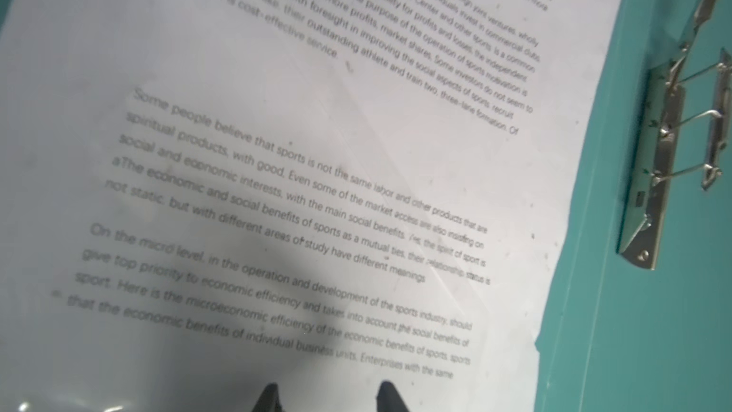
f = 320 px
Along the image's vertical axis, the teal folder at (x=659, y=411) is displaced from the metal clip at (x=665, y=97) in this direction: down.
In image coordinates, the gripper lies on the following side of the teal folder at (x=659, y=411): left.
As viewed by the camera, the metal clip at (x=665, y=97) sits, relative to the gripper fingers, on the right.
